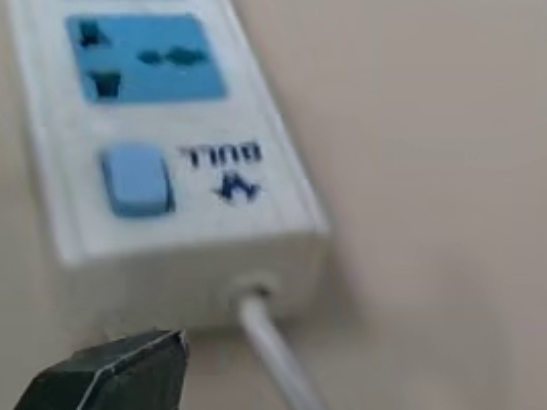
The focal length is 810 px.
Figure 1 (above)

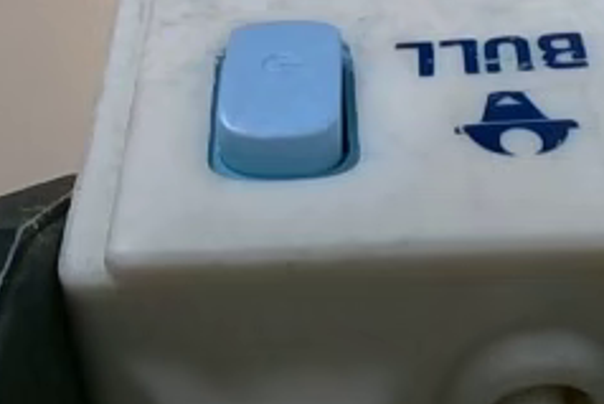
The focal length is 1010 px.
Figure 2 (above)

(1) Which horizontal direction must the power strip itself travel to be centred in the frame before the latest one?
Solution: Right
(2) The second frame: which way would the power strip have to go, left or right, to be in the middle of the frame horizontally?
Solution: Left
